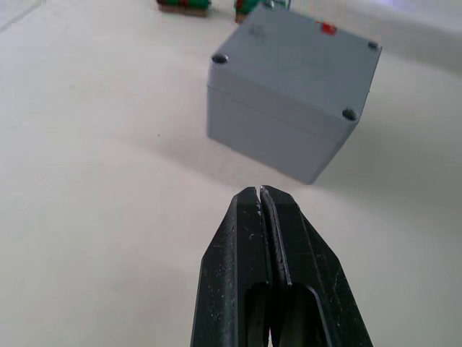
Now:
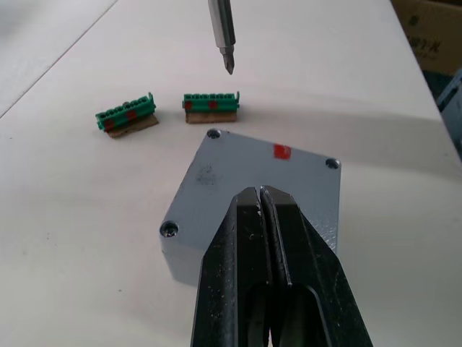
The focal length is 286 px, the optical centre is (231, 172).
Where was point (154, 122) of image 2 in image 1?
[201, 14]
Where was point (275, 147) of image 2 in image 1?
[322, 25]
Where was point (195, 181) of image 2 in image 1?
[247, 33]
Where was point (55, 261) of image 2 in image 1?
[105, 102]
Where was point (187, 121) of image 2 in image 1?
[236, 21]
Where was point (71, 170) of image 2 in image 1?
[124, 38]
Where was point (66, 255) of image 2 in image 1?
[116, 100]
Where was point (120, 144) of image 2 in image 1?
[171, 26]
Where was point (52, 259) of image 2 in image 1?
[103, 100]
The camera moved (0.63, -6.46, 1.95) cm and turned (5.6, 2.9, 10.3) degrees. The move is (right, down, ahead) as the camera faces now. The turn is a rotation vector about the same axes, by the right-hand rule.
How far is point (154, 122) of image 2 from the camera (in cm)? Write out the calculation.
Same point in image 1: (201, 14)
Lens distortion: small
Without the rotation = (201, 14) rotated by (-5.6, -2.9, -10.3) degrees = (164, 56)
Parallax in y = 56 − 122 = -66 px
Pixels from centre = 56 − 172 = -116 px
Depth = (focal length × move down − pixels from centre × move ahead) ÷ parallax = (286 × (-6.46) − (-116) × 1.95) ÷ (-66) = (-1847.56 − (-226.2)) ÷ (-66) = -1621.36 ÷ (-66) = 24.6 cm
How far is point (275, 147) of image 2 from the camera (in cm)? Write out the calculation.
Same point in image 1: (322, 25)
Lens distortion: small
Without the rotation = (322, 25) rotated by (-5.6, -2.9, -10.3) degrees = (279, 49)
Parallax in y = 49 − 147 = -98 px
Pixels from centre = 49 − 172 = -123 px
Depth = (focal length × move down − pixels from centre × move ahead) ÷ parallax = (286 × (-6.46) − (-123) × 1.95) ÷ (-98) = (-1847.56 − (-239.85)) ÷ (-98) = -1607.71 ÷ (-98) = 16.4 cm
